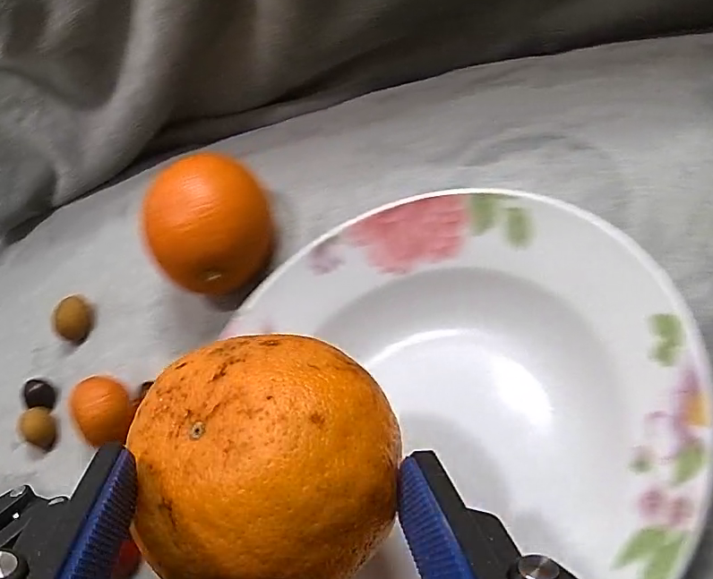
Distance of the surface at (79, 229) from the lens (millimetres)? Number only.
399
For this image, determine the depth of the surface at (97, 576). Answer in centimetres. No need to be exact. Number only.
8
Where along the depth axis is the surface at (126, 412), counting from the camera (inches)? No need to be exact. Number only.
10
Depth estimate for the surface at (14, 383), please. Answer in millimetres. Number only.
335
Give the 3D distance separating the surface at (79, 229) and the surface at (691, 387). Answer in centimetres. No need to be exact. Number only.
42
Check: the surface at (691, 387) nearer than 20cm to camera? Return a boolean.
True
